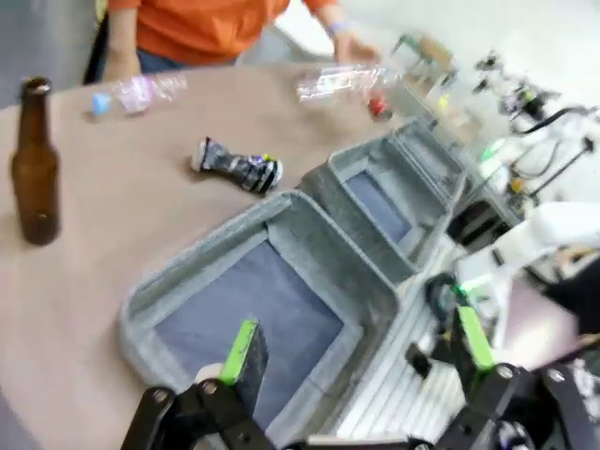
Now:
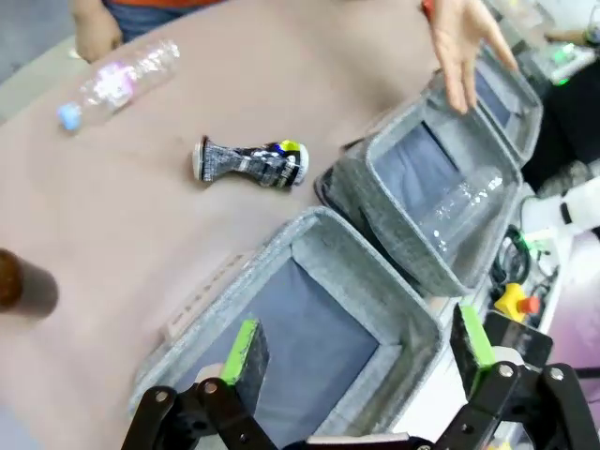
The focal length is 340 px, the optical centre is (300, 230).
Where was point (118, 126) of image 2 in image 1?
[133, 126]
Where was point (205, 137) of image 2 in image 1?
[208, 138]
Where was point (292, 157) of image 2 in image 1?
[271, 163]
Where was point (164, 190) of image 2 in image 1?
[165, 177]
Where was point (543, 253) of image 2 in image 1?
[482, 298]
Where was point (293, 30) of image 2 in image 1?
[267, 96]
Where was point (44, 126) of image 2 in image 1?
[71, 111]
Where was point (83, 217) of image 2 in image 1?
[95, 179]
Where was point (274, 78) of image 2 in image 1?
[252, 124]
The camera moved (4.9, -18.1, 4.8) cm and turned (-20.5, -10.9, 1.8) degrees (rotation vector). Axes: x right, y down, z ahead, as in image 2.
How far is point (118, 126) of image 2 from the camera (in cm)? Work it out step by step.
Same point in image 1: (133, 126)
Lens distortion: too large to triangulate
Estimated depth ≈ 37.0 cm
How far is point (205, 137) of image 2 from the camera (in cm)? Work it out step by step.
Same point in image 1: (208, 138)
Lens distortion: small
With the camera's turn undone = (208, 138) rotated by (20.5, 10.9, -1.8) degrees = (260, -5)
Parallax in y = -5 − 137 = -142 px
Pixels from centre = -5 − 230 = -235 px
Depth = (focal length × move down − pixels from centre × move ahead) ÷ parallax = (340 × (-18.1) − (-235) × 4.8) ÷ (-142) = (-6154 − (-1128)) ÷ (-142) = -5026 ÷ (-142) = 35.4 cm
